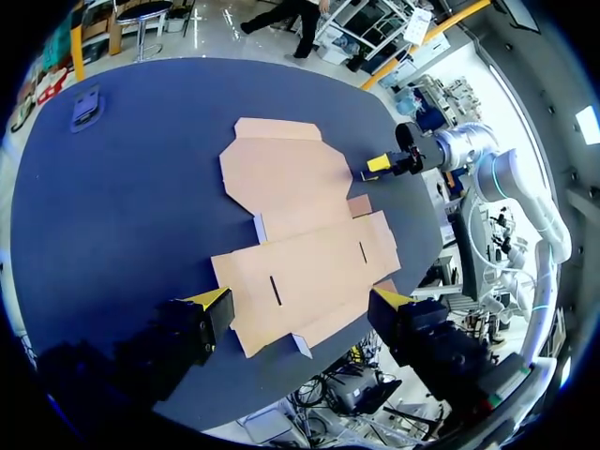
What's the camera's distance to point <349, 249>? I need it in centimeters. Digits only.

35.1

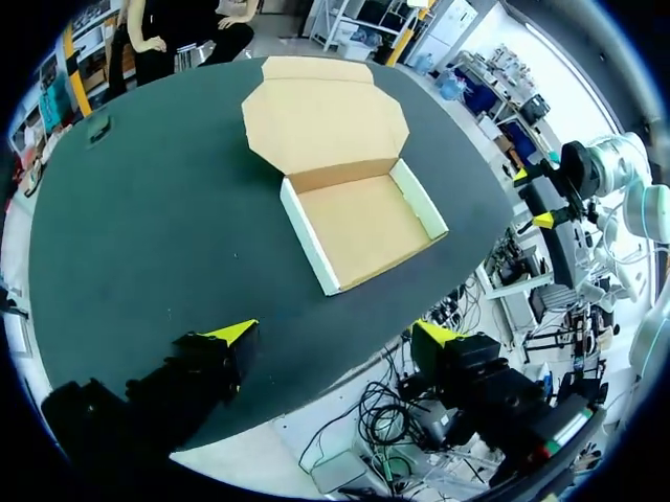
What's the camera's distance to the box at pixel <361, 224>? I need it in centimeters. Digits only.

29.8

